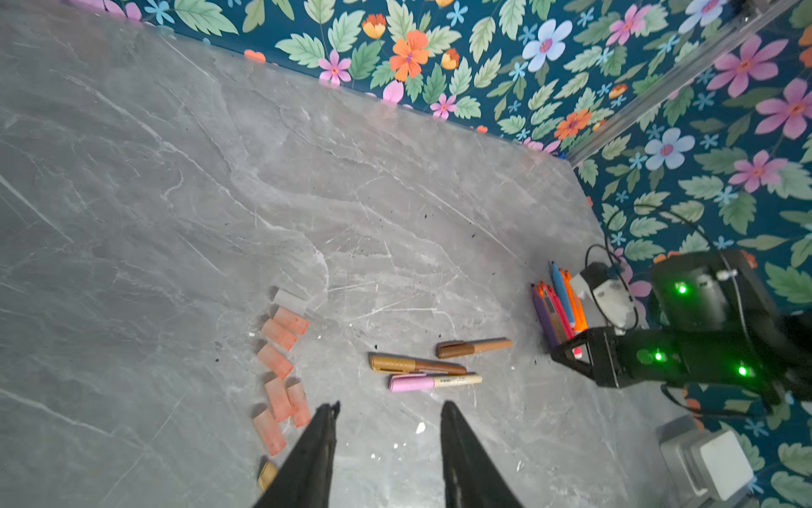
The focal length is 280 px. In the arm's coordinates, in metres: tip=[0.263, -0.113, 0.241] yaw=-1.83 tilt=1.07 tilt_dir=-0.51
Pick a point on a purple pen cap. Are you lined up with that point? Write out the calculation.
Purple pen cap: at (410, 382)
Going straight down, the gripper lands at: (287, 436)
Error right in the picture ≈ 0.128 m
Error up in the picture ≈ 0.052 m
Picture right, in the arm's axes = (cos(yaw), sin(yaw)) = (cos(-1.83), sin(-1.83)) = (-0.256, -0.967)
Picture up, in the arm's axes = (-sin(yaw), cos(yaw)) = (0.967, -0.256)
Move = error right × picture right + error up × picture up = 0.128 × (-0.256, -0.967) + 0.052 × (0.967, -0.256) = (0.018, -0.137) m
Goal = tip + move = (0.263, -0.113) + (0.018, -0.137) = (0.281, -0.250) m
Length of the move = √(0.018² + (-0.137)²) = 0.138 m
Lined up (within 0.02 m)? 0.138 ≥ 0.02, so no
